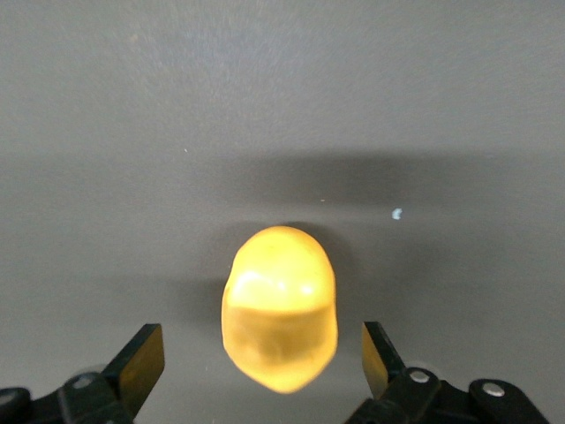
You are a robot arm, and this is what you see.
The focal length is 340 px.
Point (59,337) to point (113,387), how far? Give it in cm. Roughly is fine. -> 15 centimetres
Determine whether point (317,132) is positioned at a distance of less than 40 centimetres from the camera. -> Yes
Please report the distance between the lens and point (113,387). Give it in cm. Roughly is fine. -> 11 centimetres
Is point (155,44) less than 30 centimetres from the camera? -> Yes
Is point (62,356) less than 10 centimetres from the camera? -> No
